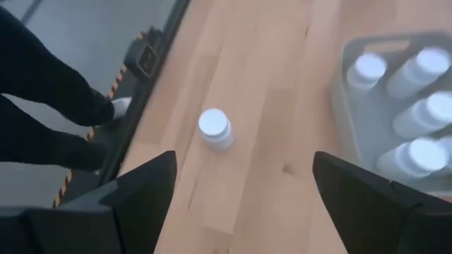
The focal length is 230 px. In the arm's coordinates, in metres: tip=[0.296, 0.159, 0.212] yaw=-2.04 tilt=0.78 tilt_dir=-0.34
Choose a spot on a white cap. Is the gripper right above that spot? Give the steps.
White cap: pixel (212, 123)
Spot straight below the gripper: (255, 205)
Gap right in the image ≈ -0.047 m
Gap up in the image ≈ 0.092 m
Image right, in the arm's axes = (cos(yaw), sin(yaw)) = (cos(-2.04), sin(-2.04)) = (-0.452, -0.892)
Image up, in the arm's axes = (-sin(yaw), cos(yaw)) = (0.892, -0.452)
Move = gap right * image right + gap up * image up = -0.047 * (-0.452, -0.892) + 0.092 * (0.892, -0.452) = (0.103, 0.000) m
Goal = tip + move = (0.296, 0.159) + (0.103, 0.000) = (0.399, 0.159) m
Distance to move = sqrt(0.103^2 + 0.000^2) = 0.103 m
Lined up (within 0.02 m)? 0.103 >= 0.02, so no
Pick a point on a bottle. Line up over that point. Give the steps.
Bottle: pixel (426, 66)
Spot straight below the gripper: (255, 205)
Gap right in the image ≈ 0.215 m
Gap up in the image ≈ 0.151 m
Image right, in the arm's axes = (cos(yaw), sin(yaw)) = (cos(-2.04), sin(-2.04)) = (-0.452, -0.892)
Image up, in the arm's axes = (-sin(yaw), cos(yaw)) = (0.892, -0.452)
Move = gap right * image right + gap up * image up = 0.215 * (-0.452, -0.892) + 0.151 * (0.892, -0.452) = (0.038, -0.260) m
Goal = tip + move = (0.296, 0.159) + (0.038, -0.260) = (0.334, -0.101) m
Distance to move = sqrt(0.038^2 + (-0.260)^2) = 0.263 m
Already lined up (within 0.02 m)? 0.263 >= 0.02, so no
